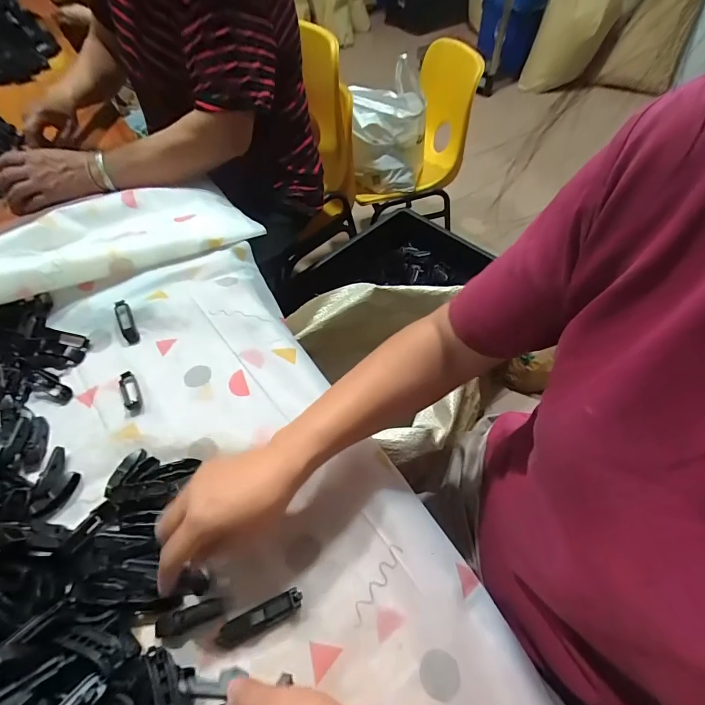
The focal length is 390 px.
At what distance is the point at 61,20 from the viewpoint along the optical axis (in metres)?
1.143

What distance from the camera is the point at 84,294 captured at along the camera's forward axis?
527 mm

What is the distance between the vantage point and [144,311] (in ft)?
1.663

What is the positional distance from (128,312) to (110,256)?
8.1cm

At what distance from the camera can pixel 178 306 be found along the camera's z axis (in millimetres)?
510

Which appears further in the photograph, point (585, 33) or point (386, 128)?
point (585, 33)

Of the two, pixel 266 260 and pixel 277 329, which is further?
pixel 266 260

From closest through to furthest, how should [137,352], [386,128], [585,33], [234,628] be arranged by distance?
1. [234,628]
2. [137,352]
3. [386,128]
4. [585,33]

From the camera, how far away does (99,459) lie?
0.409 metres

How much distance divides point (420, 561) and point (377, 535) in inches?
1.72

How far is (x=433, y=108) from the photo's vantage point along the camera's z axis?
1.086 meters

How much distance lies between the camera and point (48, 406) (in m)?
0.445

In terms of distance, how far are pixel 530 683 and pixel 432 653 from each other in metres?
0.075

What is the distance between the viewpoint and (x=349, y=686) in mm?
298

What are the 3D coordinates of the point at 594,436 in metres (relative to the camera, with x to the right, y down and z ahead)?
(0.142, 0.049, 0.229)

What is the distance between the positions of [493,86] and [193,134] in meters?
1.763

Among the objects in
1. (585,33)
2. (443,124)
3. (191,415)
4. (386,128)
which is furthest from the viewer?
(585,33)

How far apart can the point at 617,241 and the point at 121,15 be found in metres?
0.903

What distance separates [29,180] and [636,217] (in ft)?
2.626

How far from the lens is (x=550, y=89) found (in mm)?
1884

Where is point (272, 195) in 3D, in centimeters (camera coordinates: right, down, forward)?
(-16.0, -31.4, 77.7)

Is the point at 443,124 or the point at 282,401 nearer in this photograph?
the point at 282,401

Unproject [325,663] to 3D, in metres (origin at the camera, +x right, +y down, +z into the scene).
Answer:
(-0.021, 0.244, 0.306)
